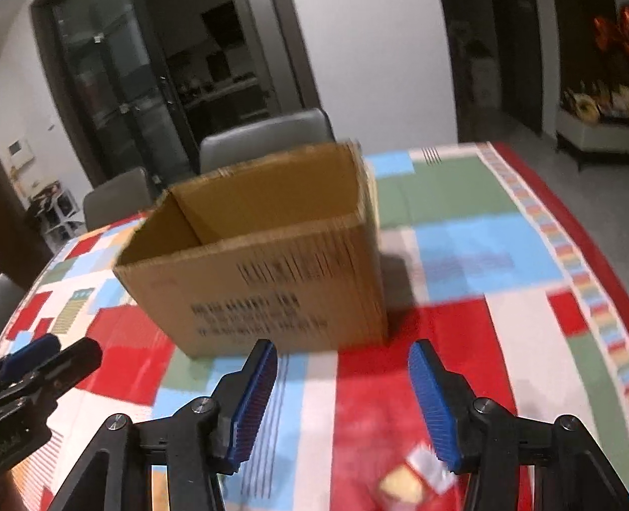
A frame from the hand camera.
(1) Along the viewing direction, how far away is the surface at (247, 257)?
(1) 93.3 cm (2) 44.5 cm (3) 195.4 cm (4) 21.3 cm
Solution: (4) 21.3 cm
(2) What's the distance to the surface at (464, 405) from the camera position?
(1) 7.2 cm (2) 25.2 cm (3) 13.5 cm (4) 47.2 cm
Solution: (1) 7.2 cm
(3) Report the point-to-point distance between the surface at (321, 409) and the surface at (464, 405).
(1) 34.4 cm (2) 20.7 cm (3) 57.2 cm
Solution: (2) 20.7 cm
(4) Can you estimate how far the surface at (387, 489) is from the surface at (247, 257)?
(1) 20.0 cm (2) 38.8 cm
Solution: (1) 20.0 cm
(5) For the surface at (242, 108) and the surface at (387, 489), how much farther from the camera is the first?
(1) 203.6 cm (2) 296.4 cm
Solution: (2) 296.4 cm
(6) Out of the surface at (402, 322) and the surface at (541, 372), which is closer in?
(1) the surface at (402, 322) (2) the surface at (541, 372)
Solution: (2) the surface at (541, 372)
(7) How far is the surface at (321, 409) from where the picture was taken?
(1) 14.8 cm (2) 25.2 cm
Solution: (2) 25.2 cm
(8) How distant is the surface at (402, 322) from the surface at (242, 108)?
(1) 577.2 cm (2) 966.9 cm (3) 205.6 cm (4) 344.5 cm
Solution: (4) 344.5 cm
